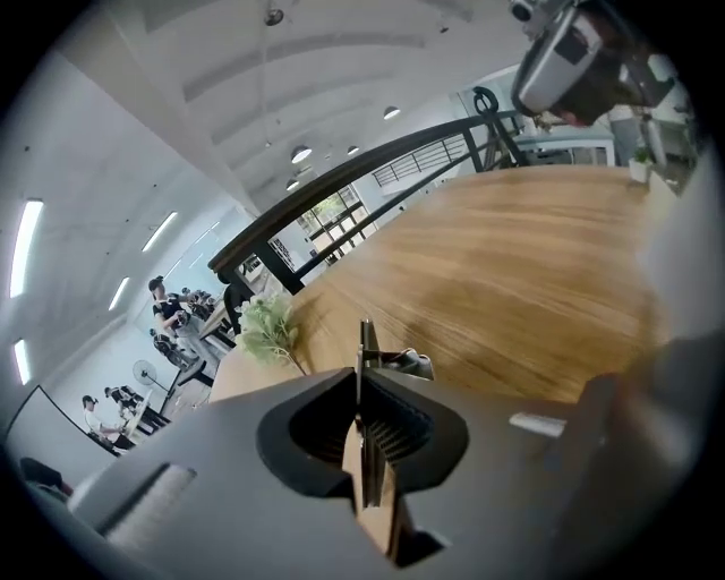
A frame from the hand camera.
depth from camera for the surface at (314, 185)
56.3 centimetres
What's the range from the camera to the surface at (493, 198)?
34.5 centimetres
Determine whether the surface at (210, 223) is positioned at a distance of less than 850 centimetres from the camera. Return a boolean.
True
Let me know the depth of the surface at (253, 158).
397.9 centimetres
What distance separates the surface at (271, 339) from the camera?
30.7 centimetres
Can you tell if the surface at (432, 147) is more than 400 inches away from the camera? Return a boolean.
False
